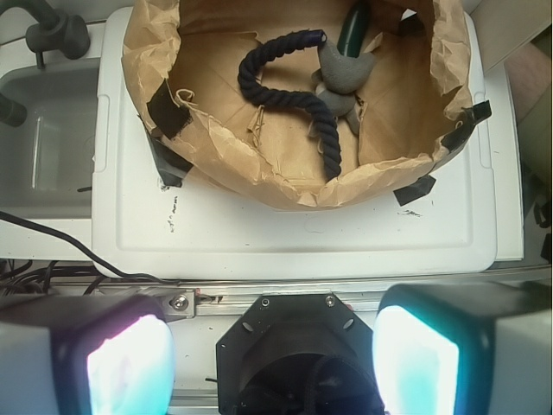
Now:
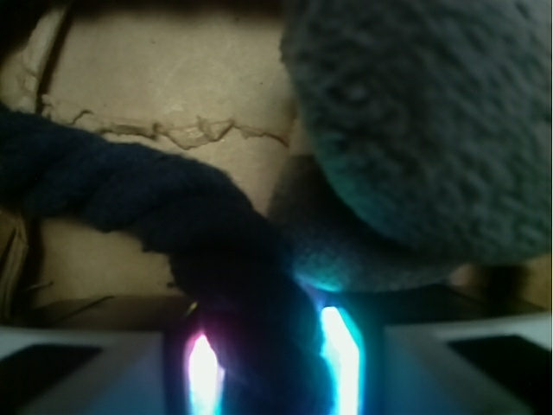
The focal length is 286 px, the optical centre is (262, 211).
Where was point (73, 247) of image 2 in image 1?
[271, 115]
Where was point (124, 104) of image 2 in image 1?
[279, 87]
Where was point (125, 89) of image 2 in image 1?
[279, 84]
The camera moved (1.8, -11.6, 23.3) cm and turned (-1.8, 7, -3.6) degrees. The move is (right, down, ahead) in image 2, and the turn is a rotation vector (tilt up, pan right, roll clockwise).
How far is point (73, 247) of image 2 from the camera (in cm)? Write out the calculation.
Same point in image 1: (271, 115)
Lens distortion: too large to triangulate
Estimated depth ≈ 5.6 cm
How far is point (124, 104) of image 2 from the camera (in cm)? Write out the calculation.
Same point in image 1: (279, 87)
Lens distortion: small
Without the rotation = (279, 87) rotated by (1.8, -7, 3.6) degrees = (252, 77)
Shift in x = 252 - 124 = 128 px
Pixels from centre = 252 - 262 = -10 px
Depth = (focal length × move right - pixels from centre × move ahead) / shift = (286 × 1.8 - (-10) × 23.3) / 128 = (514.8 - (-233)) / 128 = 747.8 / 128 = 5.8 cm
